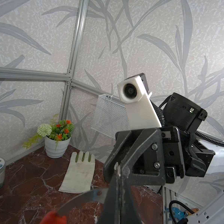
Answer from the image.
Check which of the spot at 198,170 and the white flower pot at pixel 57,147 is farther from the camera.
the white flower pot at pixel 57,147
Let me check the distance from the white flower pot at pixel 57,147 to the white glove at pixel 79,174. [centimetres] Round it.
approx. 17 cm
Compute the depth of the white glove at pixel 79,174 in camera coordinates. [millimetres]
approx. 628 mm
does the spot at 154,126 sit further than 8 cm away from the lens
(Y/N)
Y
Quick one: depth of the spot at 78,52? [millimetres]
approx. 750 mm
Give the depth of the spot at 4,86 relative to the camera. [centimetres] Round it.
approx. 51 cm
